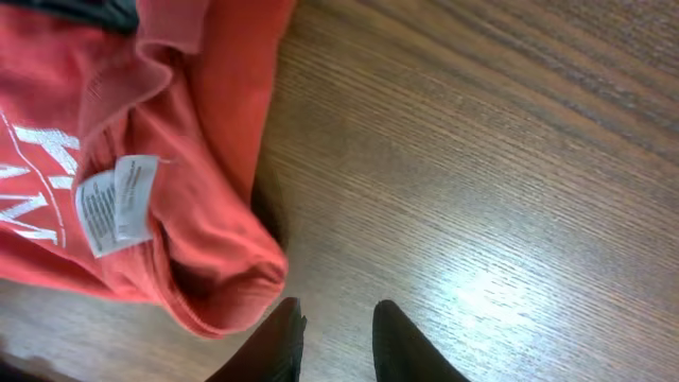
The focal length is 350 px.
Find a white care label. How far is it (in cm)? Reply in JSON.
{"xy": [111, 195], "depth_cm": 16.3}
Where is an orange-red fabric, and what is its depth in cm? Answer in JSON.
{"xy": [159, 93], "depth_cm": 14.7}
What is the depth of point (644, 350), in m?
0.19
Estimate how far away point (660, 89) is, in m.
0.14
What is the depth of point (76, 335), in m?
0.24
